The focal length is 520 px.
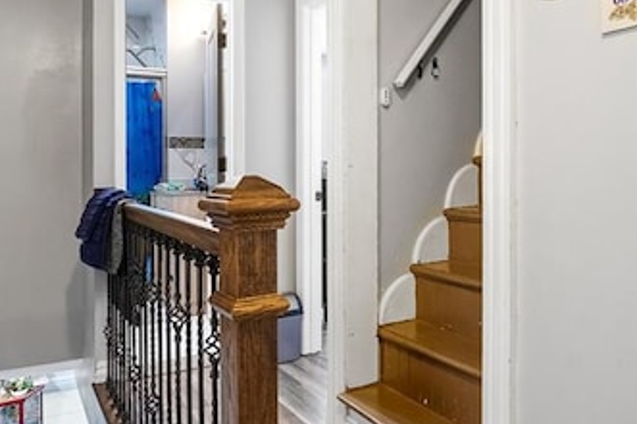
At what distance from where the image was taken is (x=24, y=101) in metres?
3.17

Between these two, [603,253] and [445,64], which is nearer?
[603,253]

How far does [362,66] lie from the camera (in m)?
2.20

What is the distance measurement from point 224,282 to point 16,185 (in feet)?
8.58

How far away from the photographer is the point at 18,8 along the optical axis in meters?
3.09

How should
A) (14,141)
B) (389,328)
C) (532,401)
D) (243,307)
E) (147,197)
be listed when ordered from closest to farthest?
(243,307), (532,401), (389,328), (14,141), (147,197)

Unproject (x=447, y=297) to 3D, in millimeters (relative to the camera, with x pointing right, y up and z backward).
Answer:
(523, -348, -2254)

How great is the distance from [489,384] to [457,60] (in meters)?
1.54

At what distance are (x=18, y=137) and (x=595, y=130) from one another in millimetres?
3191

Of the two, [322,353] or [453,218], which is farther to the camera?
[322,353]

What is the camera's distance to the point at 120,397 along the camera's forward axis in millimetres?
2554

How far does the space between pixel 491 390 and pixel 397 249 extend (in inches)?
34.3

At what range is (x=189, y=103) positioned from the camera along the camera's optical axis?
4.93 meters

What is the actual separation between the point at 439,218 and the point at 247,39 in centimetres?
169

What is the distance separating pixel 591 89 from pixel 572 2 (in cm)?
23

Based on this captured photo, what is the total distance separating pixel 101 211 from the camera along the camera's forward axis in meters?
2.33

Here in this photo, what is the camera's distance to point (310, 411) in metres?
2.60

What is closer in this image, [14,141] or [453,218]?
[453,218]

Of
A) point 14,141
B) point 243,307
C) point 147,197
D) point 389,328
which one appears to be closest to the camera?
point 243,307

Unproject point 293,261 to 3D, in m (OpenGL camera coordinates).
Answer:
(-0.18, -0.31, -3.46)

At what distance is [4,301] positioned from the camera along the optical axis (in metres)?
3.21

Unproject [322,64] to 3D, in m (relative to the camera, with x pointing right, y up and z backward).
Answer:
(0.01, 1.00, -3.49)

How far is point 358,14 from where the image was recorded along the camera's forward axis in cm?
218
